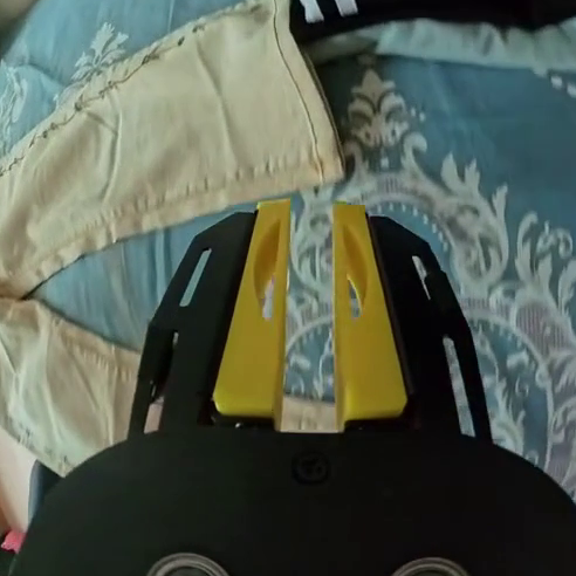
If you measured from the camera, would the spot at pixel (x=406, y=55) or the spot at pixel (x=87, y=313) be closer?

Of the spot at pixel (x=406, y=55) and the spot at pixel (x=87, y=313), nearest the camera position is the spot at pixel (x=406, y=55).

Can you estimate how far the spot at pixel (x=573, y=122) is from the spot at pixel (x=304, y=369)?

A straight line from the spot at pixel (x=304, y=369) to the spot at pixel (x=573, y=122) would be 378 millimeters long.

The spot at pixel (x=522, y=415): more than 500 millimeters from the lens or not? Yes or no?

No.

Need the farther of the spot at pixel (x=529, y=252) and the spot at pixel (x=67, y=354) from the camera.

Between the spot at pixel (x=529, y=252) and the spot at pixel (x=67, y=354), the more distant from the lens is the spot at pixel (x=67, y=354).

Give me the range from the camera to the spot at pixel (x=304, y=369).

Along the camera's viewing axis, the spot at pixel (x=304, y=369) is 346 millimeters out.

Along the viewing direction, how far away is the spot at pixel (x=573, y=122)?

The camera sees the spot at pixel (x=573, y=122) at a depth of 217 millimeters.

